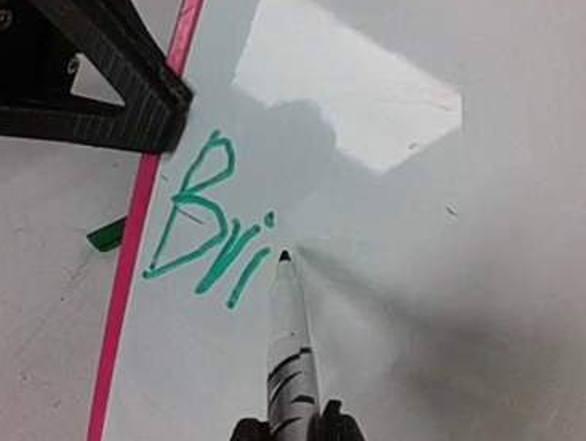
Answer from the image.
Let me know the depth of the spot at pixel (525,273). Answer in inches. Roughly is fine. Write numbers in words.
Answer:
five inches
From where the camera is, is the spot at pixel (450,105) the more distant one compared to the spot at pixel (151,106)? Answer yes or no.
Answer:
no
closer one? the spot at pixel (157,385) / the spot at pixel (272,56)
Answer:
the spot at pixel (272,56)
I'd like the distance from the camera to the spot at pixel (404,61). Answer in inches. Roughly is fine. Write numbers in words.
Answer:
five inches
Distance of the spot at pixel (417,374) from the lens, in inches? Roughly is fine. Write numbers in words.
Answer:
six inches
